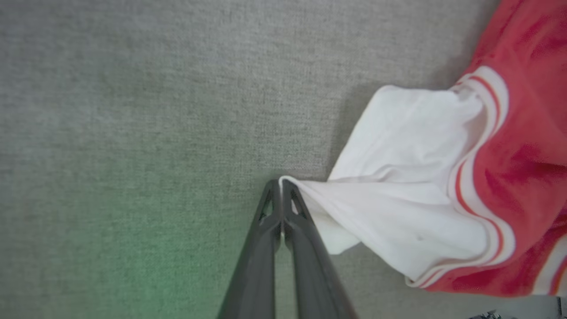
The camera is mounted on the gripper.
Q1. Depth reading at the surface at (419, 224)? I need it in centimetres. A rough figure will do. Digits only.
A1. 13

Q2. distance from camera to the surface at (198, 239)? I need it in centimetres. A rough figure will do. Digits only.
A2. 11

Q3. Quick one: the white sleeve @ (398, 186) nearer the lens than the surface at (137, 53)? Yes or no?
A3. no

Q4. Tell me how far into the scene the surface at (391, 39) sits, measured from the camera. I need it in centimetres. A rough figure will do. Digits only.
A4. 11

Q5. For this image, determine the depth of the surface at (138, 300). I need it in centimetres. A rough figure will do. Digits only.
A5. 11

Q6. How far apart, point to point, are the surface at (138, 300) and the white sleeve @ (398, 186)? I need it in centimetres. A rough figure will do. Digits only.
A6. 16

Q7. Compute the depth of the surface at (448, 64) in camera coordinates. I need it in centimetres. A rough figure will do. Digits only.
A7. 12

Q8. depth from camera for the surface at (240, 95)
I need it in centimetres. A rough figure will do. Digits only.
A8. 10

